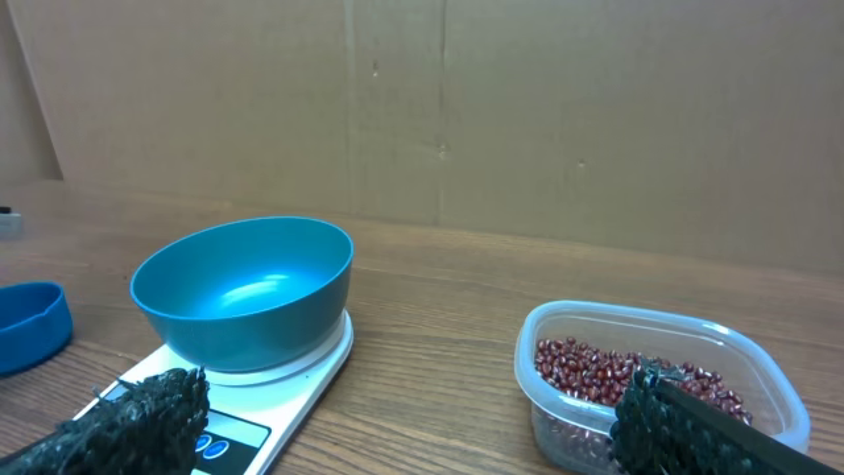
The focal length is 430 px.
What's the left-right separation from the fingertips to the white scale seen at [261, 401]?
It's 11.6 cm left.
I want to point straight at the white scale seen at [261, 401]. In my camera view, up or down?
Needs to go down.
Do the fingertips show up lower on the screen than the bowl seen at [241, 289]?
Yes.
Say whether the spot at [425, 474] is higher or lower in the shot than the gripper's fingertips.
In the shot, the spot at [425, 474] appears lower than the gripper's fingertips.
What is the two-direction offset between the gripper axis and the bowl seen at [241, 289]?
To center the bowl seen at [241, 289] on the tool axis, the gripper moves 17.0 cm left and 14.5 cm down.
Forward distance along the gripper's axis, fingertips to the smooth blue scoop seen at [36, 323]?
The smooth blue scoop seen at [36, 323] is 22.8 cm ahead.
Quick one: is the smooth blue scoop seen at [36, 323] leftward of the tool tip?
Yes.
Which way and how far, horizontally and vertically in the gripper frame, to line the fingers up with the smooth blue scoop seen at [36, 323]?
Aligning the claw with the smooth blue scoop seen at [36, 323] in the tool frame takes 33.3 cm left and 15.1 cm down.
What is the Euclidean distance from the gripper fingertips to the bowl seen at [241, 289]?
35.5 cm in a straight line.
